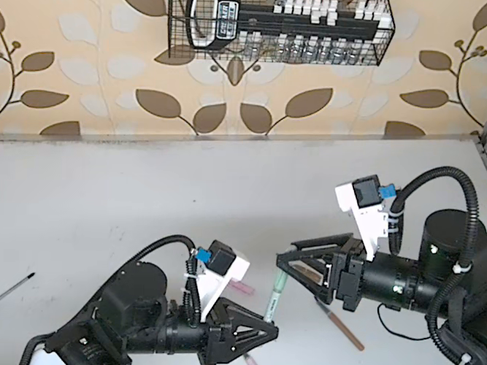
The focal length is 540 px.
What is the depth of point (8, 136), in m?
1.269
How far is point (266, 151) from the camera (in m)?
1.224
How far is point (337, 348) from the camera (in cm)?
91.3
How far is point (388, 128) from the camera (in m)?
1.243
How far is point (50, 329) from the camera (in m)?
0.626
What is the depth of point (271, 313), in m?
0.674
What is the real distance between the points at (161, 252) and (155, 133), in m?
0.586
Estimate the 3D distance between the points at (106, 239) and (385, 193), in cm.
61.1
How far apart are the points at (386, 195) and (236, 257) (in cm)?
18.3
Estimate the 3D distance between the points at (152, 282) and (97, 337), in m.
0.107
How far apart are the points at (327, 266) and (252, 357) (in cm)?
36.5
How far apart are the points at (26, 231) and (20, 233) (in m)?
0.013
